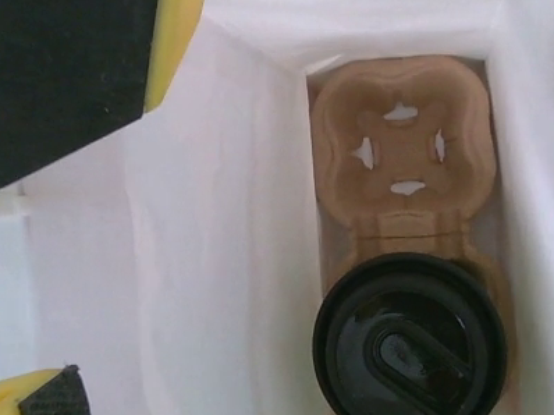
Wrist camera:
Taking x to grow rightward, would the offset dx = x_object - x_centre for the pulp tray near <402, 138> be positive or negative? positive
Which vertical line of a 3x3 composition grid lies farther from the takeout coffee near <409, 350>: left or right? left
